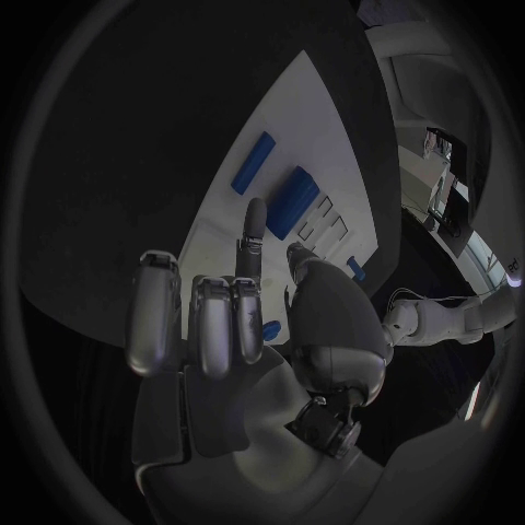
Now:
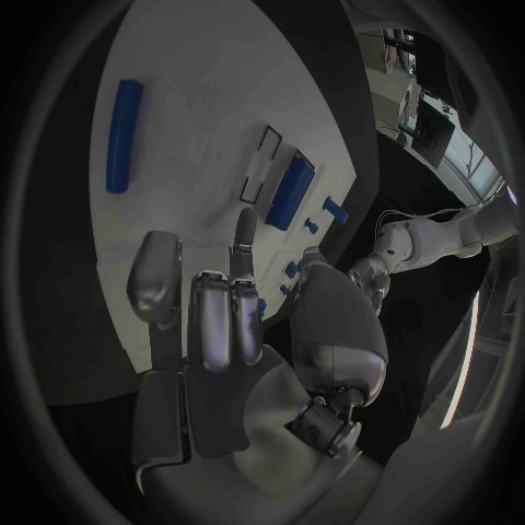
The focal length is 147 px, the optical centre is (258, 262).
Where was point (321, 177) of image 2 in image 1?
[349, 239]
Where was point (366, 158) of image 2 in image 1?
[390, 233]
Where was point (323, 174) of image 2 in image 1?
[352, 237]
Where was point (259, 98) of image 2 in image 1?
[324, 174]
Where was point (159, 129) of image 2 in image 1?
[267, 168]
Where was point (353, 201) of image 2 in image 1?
[372, 269]
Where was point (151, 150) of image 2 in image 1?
[258, 177]
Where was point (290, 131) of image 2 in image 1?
[336, 200]
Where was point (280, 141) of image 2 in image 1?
[330, 206]
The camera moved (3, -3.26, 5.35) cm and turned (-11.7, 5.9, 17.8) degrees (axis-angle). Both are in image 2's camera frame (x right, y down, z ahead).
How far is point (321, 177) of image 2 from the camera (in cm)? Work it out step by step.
In image 1: (349, 239)
Lens distortion: too large to triangulate
Depth by eye ≈ 18.9 cm
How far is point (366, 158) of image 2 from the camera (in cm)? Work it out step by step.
In image 1: (390, 233)
Lens distortion: too large to triangulate
Depth by eye ≈ 26.2 cm
